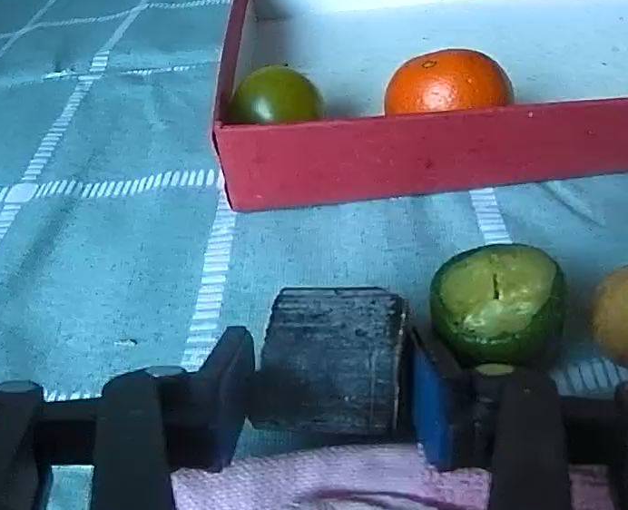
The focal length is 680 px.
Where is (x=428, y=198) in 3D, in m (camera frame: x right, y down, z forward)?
(0.039, -0.019, 0.229)

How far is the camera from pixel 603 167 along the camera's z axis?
0.223 metres

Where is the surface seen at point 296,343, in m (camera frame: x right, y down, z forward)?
(-0.004, 0.019, 0.146)

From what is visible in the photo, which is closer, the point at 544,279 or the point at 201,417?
the point at 201,417

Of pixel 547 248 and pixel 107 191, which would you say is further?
pixel 107 191

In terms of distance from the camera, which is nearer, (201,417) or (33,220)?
(201,417)

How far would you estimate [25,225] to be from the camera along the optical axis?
0.788ft

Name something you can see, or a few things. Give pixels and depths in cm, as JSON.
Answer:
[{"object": "dark cylinder chunk", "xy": [331, 359], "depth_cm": 14.2}, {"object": "red box", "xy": [534, 152], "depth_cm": 21.7}]

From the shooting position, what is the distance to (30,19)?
1.430 ft

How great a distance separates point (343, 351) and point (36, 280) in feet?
0.407

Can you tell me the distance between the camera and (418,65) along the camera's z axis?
21.6cm

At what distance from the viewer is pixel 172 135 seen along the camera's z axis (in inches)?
11.05

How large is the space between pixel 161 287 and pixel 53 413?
0.382 feet

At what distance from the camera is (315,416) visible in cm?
13.9

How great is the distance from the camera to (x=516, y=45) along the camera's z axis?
0.310 meters

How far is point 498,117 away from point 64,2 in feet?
1.247

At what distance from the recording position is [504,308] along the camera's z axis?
5.75 inches
